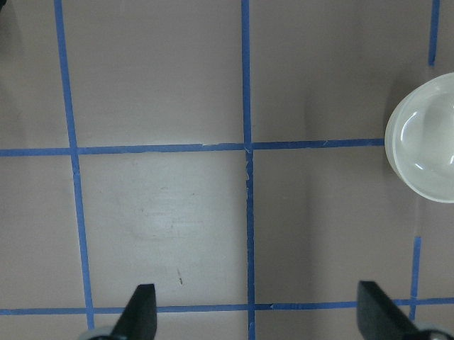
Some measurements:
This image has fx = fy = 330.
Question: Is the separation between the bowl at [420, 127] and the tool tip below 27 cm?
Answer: No

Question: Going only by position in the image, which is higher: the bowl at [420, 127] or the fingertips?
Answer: The bowl at [420, 127]

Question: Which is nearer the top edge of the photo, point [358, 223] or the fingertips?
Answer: Point [358, 223]

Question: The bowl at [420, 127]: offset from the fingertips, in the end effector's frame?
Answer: Right: 24.4 cm / up: 8.4 cm / forward: 29.7 cm

